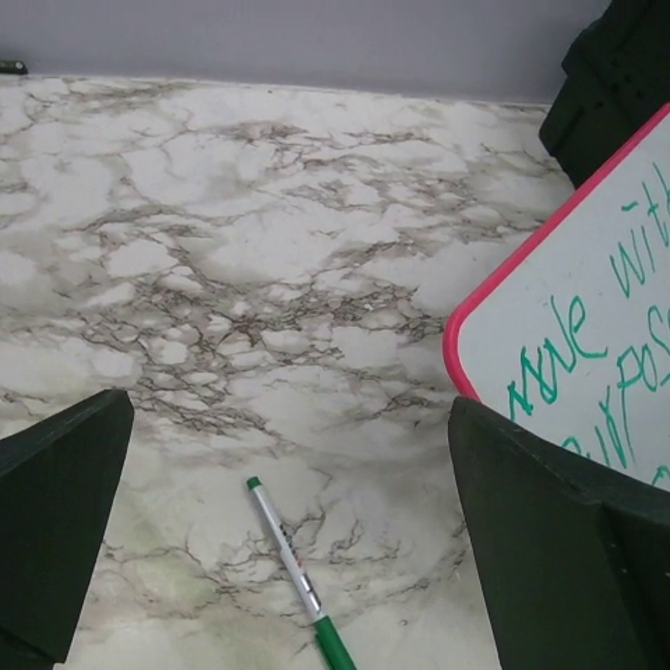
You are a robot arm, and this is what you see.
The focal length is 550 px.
Input: The marker near x=332, y=648 - right of the hand or not?
(a) No
(b) Yes
Output: b
